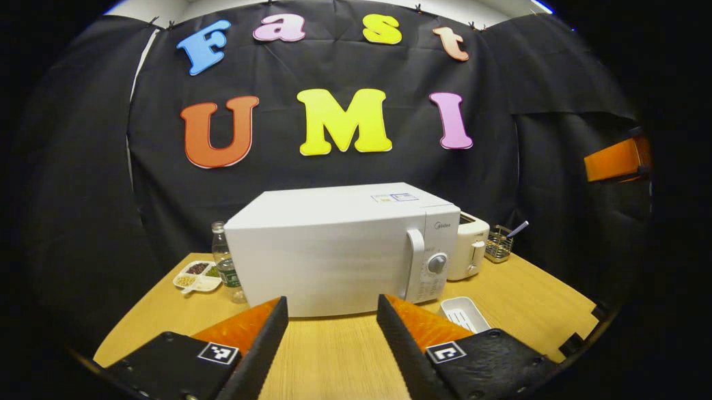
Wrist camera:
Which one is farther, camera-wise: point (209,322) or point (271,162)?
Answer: point (271,162)
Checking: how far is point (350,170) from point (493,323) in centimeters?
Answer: 69.3
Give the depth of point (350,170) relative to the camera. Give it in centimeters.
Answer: 78.3
